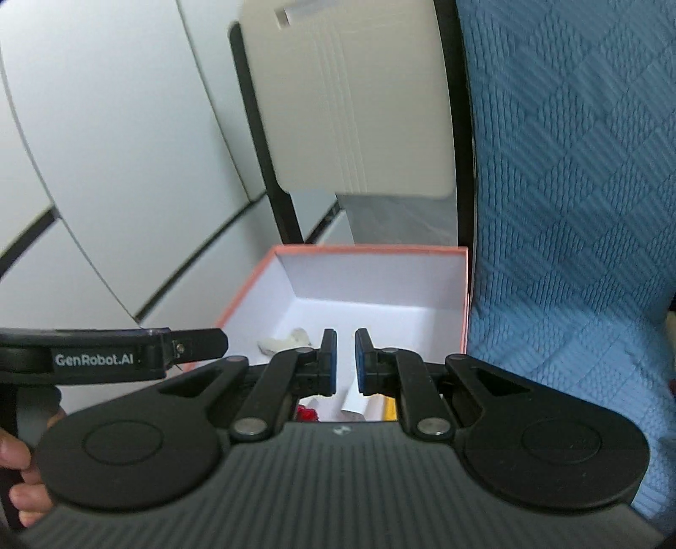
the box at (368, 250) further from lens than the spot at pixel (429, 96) yes
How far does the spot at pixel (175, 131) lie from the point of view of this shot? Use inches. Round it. 20 inches
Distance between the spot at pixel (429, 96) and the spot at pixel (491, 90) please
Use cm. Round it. 8 centimeters
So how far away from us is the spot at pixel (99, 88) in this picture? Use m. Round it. 0.32 meters
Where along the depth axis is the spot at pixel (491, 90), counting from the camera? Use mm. 272 millimeters
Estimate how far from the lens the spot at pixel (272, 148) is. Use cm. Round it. 51 centimeters
